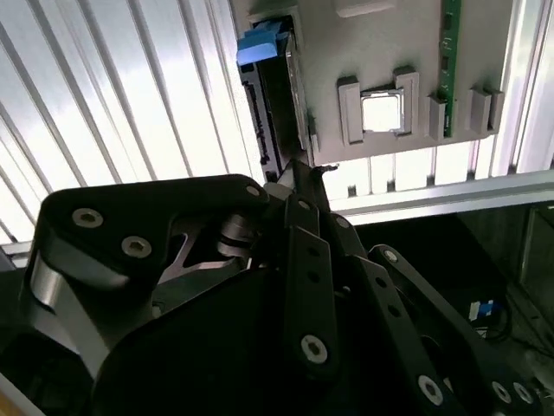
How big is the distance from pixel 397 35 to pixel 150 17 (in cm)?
20.0

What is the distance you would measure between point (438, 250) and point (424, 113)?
99.0 cm

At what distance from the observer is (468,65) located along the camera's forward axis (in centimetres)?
27.9

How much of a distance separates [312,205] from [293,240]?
2.9 centimetres

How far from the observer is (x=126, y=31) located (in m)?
0.280

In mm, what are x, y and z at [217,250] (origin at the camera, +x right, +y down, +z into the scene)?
(-19, 14, 110)

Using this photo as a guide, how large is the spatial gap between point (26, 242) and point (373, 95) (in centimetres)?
41.8

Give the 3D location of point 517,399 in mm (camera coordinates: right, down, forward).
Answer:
(55, 44, 78)

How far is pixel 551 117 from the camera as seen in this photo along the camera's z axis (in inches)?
12.07

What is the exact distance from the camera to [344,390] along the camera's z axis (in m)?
0.067

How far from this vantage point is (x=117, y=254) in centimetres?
7.1

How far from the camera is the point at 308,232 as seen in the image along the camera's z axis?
0.103 m

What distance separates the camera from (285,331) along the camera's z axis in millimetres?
67

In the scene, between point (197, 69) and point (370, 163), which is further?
point (370, 163)

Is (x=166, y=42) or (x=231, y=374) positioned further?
(x=166, y=42)

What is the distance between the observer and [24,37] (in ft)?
0.932

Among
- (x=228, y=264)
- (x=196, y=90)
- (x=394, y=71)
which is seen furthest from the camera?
(x=196, y=90)

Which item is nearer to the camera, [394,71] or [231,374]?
[231,374]

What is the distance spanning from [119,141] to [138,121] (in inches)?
1.18

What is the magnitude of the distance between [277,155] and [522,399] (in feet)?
0.418

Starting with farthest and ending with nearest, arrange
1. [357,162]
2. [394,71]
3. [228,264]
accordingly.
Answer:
[357,162] > [394,71] > [228,264]

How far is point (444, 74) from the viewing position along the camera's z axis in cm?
27.5

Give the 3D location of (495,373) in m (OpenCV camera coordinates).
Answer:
(0.053, 0.041, 0.082)
